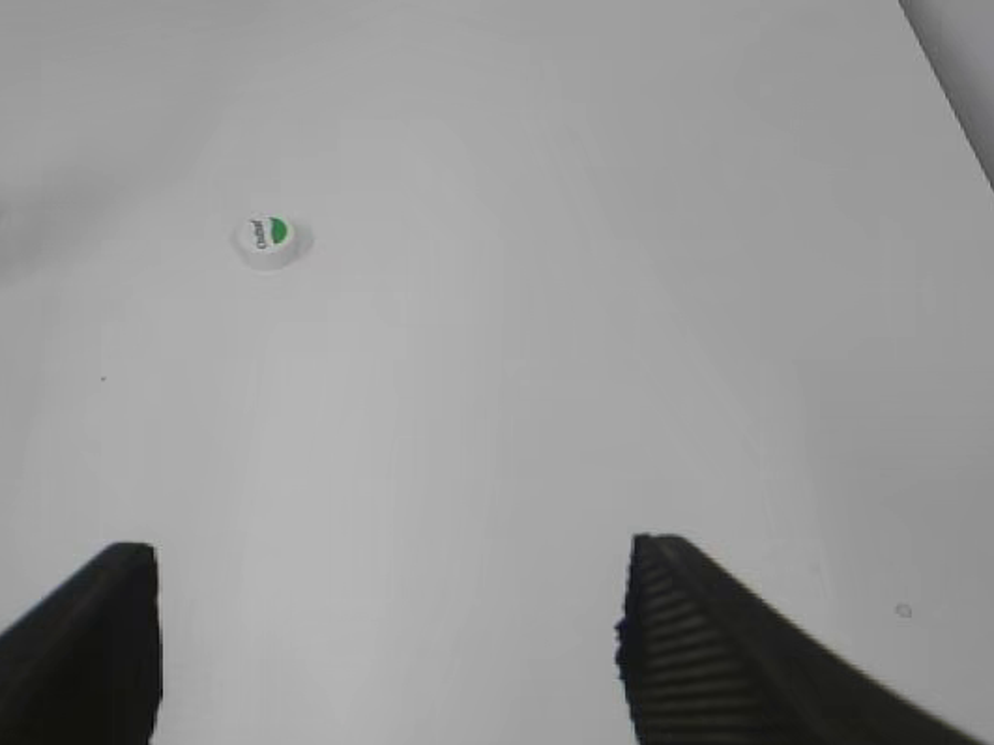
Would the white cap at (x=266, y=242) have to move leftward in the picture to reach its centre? no
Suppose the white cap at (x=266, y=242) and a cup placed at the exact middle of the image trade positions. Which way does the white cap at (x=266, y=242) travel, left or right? right
